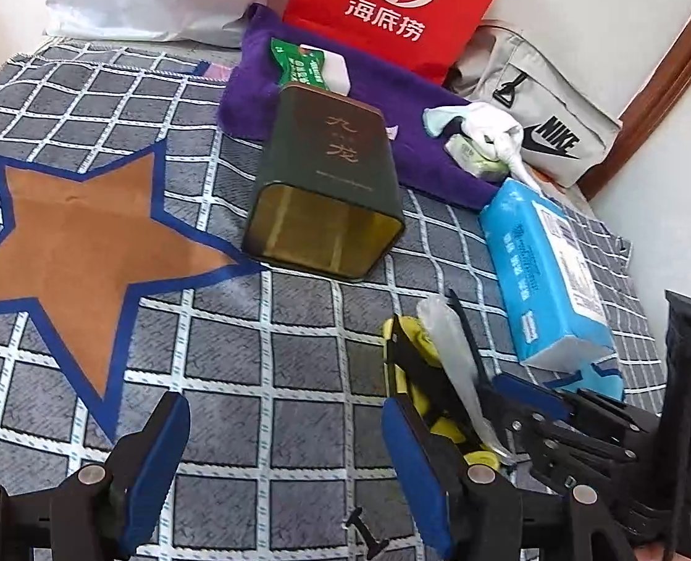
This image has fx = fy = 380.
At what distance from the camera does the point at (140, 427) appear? 139mm.
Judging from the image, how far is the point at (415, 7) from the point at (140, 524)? 505mm.
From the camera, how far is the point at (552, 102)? 462mm.
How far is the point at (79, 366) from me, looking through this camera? 139mm.
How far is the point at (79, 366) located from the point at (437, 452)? 153mm.
